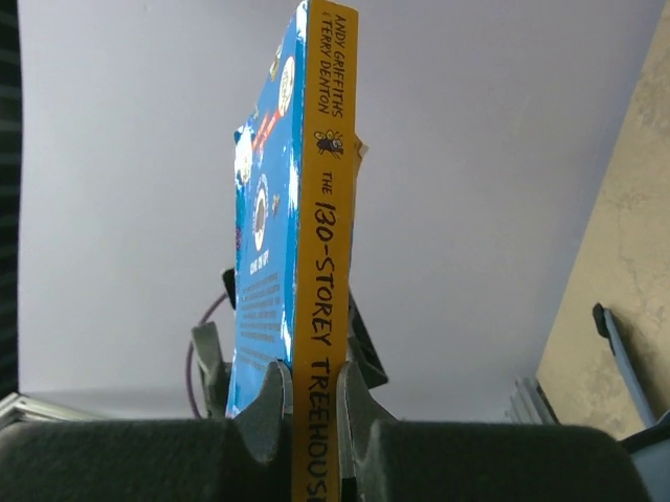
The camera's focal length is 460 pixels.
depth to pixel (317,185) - 0.134 m
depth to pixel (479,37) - 0.612 m
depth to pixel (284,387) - 0.112 m
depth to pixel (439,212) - 0.680 m
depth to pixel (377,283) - 0.723 m
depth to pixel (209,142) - 0.703 m
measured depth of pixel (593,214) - 0.620 m
